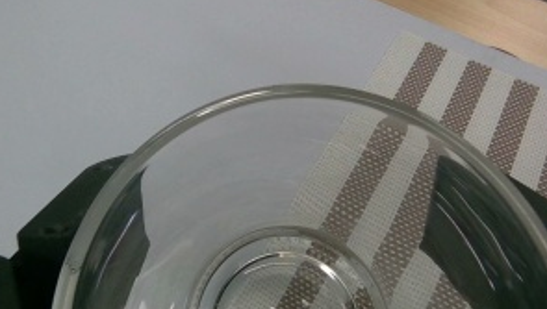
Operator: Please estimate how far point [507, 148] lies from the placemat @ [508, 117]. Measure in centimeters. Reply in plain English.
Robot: About 1.8 cm, straight-line.
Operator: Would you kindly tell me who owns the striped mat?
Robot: Sorry, the photo can't tell me that.
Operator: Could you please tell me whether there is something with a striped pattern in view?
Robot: Yes, there is.
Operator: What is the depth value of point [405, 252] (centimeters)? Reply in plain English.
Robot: I'd say 13.6 cm.
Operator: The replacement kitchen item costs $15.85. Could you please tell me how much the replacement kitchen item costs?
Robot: The replacement kitchen item costs $15.85.
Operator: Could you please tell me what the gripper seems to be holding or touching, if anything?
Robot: A clear glass bowl
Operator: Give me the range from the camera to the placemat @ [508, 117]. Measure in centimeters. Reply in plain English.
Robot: The placemat @ [508, 117] sits about 18.6 cm away.
